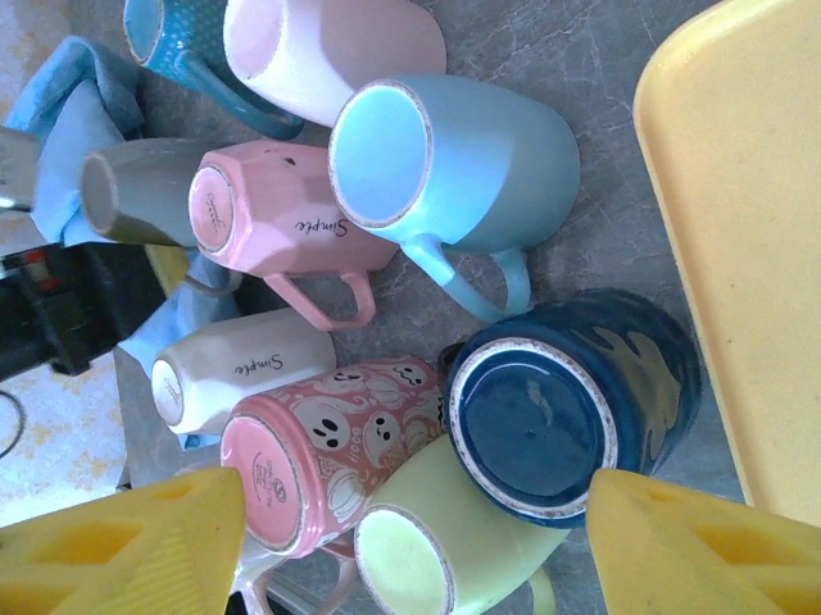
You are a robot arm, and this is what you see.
**Question:** If I slice the image with a vertical cut through the gripper, which piece, right or left, would contain the white mug at x=303, y=54?
(A) left (B) right
**Answer:** A

**Question:** Suppose I flip the picture like a mirror. Where does the pale green mug at x=440, y=551 land relative to the white mug at x=303, y=54: left or right?
(A) left (B) right
**Answer:** A

**Question:** Seen from the camera, is the motion left or right when the hand shifts sideways from where the navy mug at x=580, y=385 is to where the pale green mug at x=440, y=551 is?
(A) left (B) right
**Answer:** A

**Question:** With pixel rows counted downward from the top edge, which has the smaller row number, the white mug at x=303, y=54 or the navy mug at x=580, y=385?
(A) the navy mug (B) the white mug
**Answer:** B

